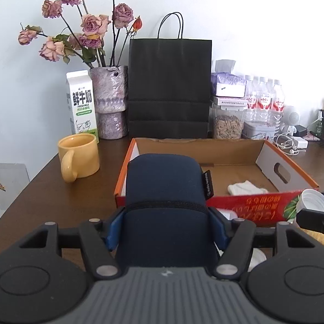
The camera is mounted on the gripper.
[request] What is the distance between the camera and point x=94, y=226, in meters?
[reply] About 0.096 meters.
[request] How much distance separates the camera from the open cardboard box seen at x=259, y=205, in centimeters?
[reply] About 26.8 centimeters.
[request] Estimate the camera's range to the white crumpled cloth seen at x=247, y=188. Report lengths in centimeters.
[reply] About 37.5 centimeters.
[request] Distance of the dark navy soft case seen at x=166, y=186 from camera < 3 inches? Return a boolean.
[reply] False
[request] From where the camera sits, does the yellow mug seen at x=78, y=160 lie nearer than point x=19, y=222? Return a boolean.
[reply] False
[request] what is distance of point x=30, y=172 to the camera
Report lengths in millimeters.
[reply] About 846 millimeters.
